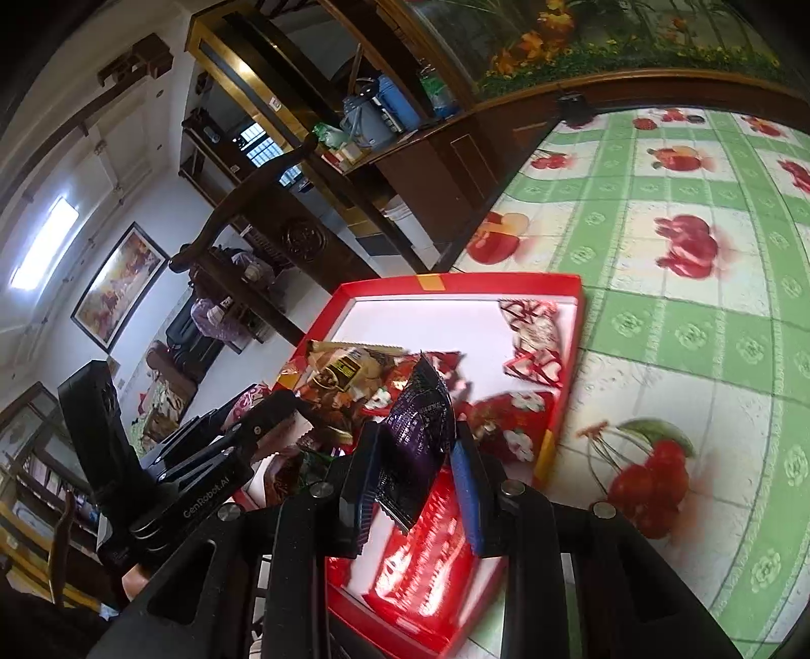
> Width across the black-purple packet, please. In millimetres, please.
27 millimetres
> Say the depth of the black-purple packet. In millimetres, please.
109 millimetres
